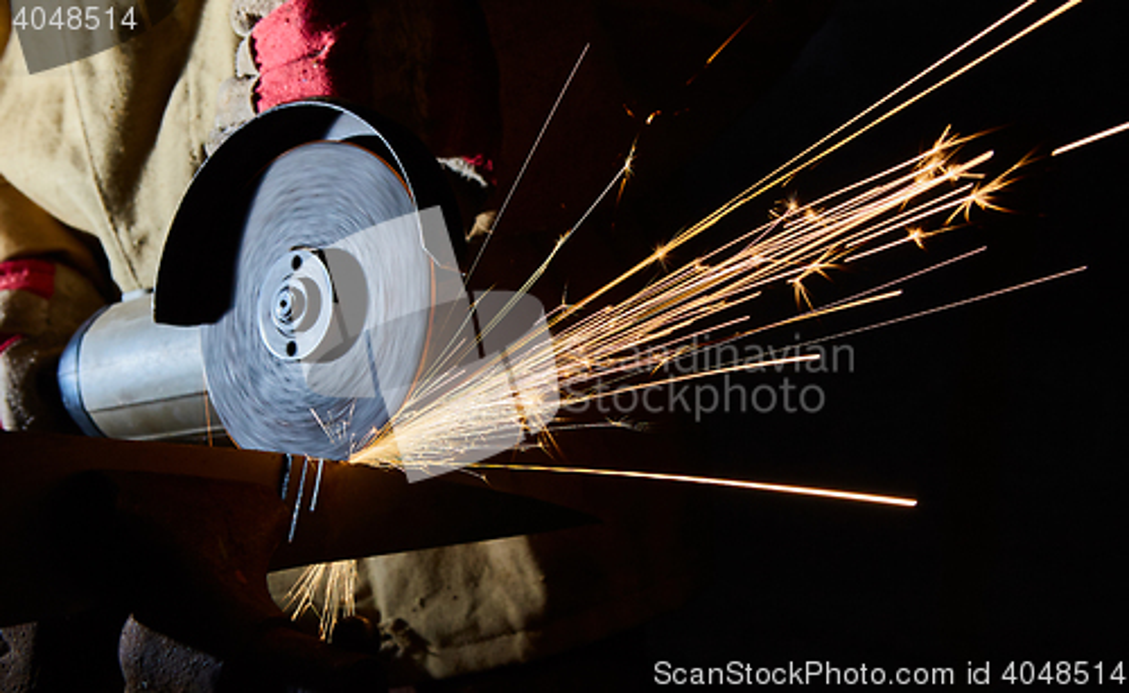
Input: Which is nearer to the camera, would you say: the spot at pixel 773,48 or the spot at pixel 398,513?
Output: spot at pixel 398,513
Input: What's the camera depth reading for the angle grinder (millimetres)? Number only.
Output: 499
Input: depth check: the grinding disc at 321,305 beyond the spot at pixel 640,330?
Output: No
